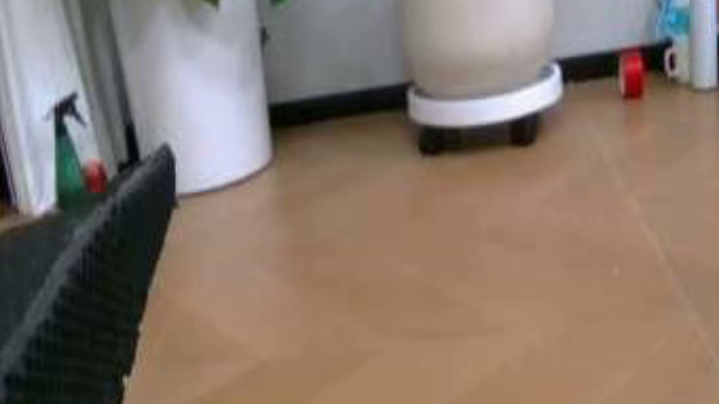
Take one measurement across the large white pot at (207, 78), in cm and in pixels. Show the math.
Actual span ≈ 34.1 cm
Endpoints: (127, 93), (261, 69)
Span in the image = sqrt((261 - 127)^2 + (93 - 69)^2) = 136 px
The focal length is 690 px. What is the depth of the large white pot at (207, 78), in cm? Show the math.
Depth = focal length * actual span / span in the image = 690 * 34.1 / 136 = 173.0 cm
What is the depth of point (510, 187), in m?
1.43
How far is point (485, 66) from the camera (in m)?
1.60
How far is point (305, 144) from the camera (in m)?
2.01
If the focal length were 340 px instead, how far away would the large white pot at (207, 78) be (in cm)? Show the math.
Depth = focal length * actual span / span in the image = 340 * 34.1 / 136 = 85.2 cm
